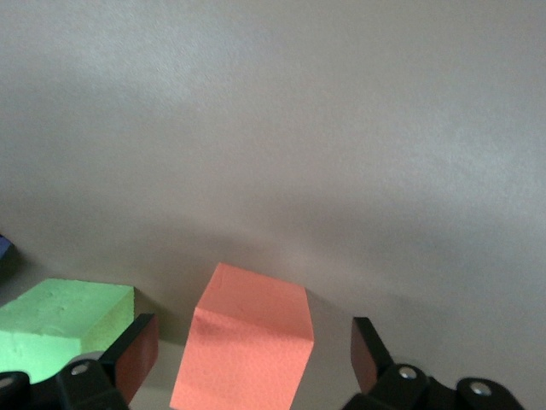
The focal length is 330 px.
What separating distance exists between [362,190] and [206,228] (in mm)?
101

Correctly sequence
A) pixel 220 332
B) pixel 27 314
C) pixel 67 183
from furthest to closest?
pixel 67 183 > pixel 27 314 > pixel 220 332

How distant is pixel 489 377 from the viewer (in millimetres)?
234

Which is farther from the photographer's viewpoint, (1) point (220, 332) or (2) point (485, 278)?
(2) point (485, 278)

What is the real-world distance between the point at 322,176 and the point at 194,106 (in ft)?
0.29

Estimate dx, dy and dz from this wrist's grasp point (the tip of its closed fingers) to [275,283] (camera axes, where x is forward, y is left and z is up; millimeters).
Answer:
(49, -10, 14)

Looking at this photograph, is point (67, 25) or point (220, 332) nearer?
point (220, 332)

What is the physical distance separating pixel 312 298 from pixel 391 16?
0.581 ft

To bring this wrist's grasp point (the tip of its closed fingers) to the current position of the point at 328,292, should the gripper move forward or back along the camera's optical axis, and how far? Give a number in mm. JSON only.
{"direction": "forward", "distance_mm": 57}

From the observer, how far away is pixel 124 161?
0.669 feet

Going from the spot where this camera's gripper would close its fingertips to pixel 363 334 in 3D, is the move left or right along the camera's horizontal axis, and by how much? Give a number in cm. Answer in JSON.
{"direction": "right", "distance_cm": 4.6}

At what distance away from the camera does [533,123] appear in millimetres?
196

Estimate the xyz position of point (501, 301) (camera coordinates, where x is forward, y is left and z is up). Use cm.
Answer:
(22.1, -15.2, -6.3)

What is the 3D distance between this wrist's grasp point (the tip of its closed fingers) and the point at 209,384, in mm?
35

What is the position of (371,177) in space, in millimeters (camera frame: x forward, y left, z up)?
(204, -59, 19)

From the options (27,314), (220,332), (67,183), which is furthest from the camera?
(67,183)

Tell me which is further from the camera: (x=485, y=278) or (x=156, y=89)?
(x=485, y=278)

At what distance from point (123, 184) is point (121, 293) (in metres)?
0.07

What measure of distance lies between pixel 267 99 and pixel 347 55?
0.171 feet

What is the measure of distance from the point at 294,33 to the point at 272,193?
0.305 feet

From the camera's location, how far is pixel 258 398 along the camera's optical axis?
166mm

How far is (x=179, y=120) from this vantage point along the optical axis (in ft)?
0.65

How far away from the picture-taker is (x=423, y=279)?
21.8cm

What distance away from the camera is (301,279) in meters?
0.22

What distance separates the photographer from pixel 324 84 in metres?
0.19

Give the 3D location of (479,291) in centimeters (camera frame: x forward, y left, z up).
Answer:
(22.0, -13.7, -5.6)

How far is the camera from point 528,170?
0.662ft
